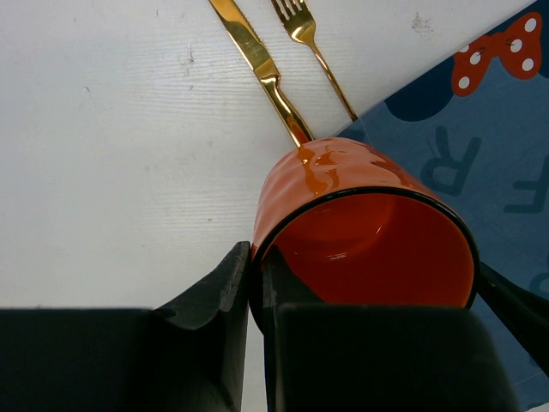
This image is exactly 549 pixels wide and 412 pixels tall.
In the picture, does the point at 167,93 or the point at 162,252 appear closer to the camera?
the point at 167,93

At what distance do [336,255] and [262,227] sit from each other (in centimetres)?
9.0

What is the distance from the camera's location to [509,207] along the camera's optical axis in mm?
319

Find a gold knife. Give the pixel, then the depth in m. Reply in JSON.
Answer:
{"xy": [257, 64], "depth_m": 0.281}

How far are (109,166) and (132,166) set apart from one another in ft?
0.07

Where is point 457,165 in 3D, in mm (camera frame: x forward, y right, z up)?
(307, 172, 43)

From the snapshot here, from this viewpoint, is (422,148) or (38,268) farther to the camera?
(38,268)

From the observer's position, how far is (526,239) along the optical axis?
1.081ft

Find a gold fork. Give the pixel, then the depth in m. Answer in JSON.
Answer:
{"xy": [303, 32], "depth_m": 0.273}

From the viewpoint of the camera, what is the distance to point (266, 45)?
277 mm

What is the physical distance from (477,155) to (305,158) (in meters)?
0.21

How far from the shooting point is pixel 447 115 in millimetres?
293

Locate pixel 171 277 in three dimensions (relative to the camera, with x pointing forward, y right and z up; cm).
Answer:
(34.9, -10.4, -6.9)

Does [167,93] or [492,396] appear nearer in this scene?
[492,396]

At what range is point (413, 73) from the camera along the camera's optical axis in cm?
28.3

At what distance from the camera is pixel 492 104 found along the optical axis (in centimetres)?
28.9

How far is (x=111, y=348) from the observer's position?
0.03 metres

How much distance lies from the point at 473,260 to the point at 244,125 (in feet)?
0.71

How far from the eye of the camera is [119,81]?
28.7 cm
